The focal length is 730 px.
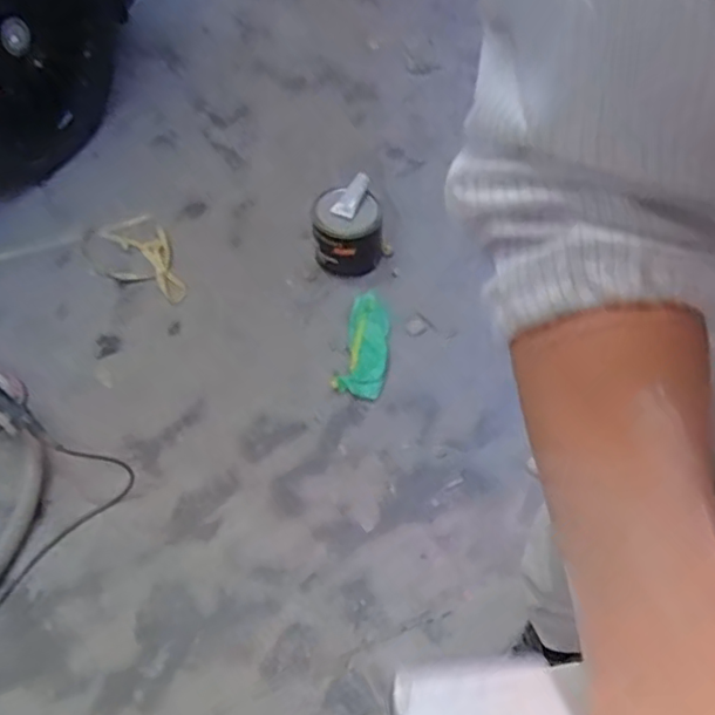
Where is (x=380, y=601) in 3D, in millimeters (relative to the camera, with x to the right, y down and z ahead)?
(40, 428, 1254)

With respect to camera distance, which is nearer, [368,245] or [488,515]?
[488,515]

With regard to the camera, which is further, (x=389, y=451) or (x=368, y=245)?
(x=368, y=245)

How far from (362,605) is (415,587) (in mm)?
98

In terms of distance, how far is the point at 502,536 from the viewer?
4.278ft

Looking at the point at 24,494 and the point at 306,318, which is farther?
the point at 306,318

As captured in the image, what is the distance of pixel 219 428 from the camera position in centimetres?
144.3

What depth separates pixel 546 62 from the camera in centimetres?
25.7

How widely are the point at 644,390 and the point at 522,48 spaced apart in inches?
5.27

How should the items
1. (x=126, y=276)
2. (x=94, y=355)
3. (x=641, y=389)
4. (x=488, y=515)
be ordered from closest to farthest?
(x=641, y=389), (x=488, y=515), (x=94, y=355), (x=126, y=276)

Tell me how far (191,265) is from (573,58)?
144.0cm

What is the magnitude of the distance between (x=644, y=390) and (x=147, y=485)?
1212mm

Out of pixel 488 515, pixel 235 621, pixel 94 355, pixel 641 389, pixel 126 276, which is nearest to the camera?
pixel 641 389

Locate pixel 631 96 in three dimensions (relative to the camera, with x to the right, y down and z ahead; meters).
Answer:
(0.093, -0.088, 0.248)

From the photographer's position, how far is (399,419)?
1.450 metres

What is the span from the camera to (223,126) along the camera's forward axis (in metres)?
1.943

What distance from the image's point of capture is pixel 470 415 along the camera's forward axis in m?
1.463

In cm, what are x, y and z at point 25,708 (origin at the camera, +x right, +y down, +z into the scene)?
(-51.9, 55.0, 114.8)

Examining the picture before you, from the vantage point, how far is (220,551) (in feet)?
4.180

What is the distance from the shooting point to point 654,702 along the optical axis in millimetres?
221

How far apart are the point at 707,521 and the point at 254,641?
1067 mm

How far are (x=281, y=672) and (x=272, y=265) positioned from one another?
888mm

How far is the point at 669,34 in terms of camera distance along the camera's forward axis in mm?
237
